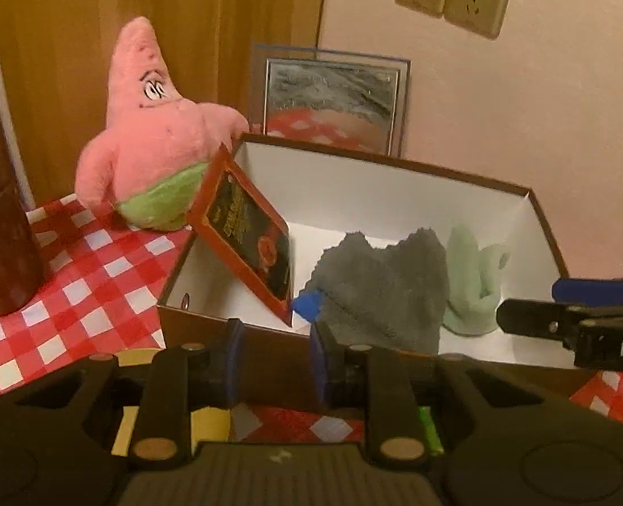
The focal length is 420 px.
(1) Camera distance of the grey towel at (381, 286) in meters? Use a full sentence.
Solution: The photo places the grey towel at (381, 286) at a depth of 0.416 metres.
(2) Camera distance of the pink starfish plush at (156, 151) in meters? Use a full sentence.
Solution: The photo places the pink starfish plush at (156, 151) at a depth of 0.410 metres.
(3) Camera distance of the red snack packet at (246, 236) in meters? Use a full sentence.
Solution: The photo places the red snack packet at (246, 236) at a depth of 0.387 metres.
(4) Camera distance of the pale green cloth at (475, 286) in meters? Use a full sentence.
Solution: The photo places the pale green cloth at (475, 286) at a depth of 0.382 metres.
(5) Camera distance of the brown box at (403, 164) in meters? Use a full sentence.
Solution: The photo places the brown box at (403, 164) at a depth of 0.447 metres.
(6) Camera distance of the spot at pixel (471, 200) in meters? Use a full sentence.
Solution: The photo places the spot at pixel (471, 200) at a depth of 0.458 metres.
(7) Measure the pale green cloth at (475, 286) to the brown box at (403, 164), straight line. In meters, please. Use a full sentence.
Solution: The pale green cloth at (475, 286) and the brown box at (403, 164) are 0.154 metres apart.
